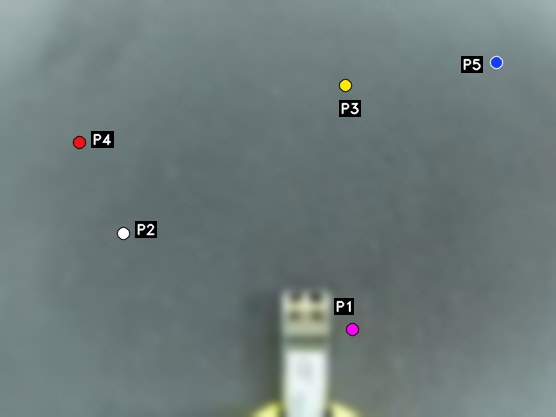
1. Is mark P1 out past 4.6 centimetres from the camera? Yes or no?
yes
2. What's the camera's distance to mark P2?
~10.9 centimetres
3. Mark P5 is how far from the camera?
~11.6 centimetres
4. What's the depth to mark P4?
~12.0 centimetres
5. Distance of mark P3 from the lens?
~11.5 centimetres
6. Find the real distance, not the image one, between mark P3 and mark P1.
~8.6 centimetres
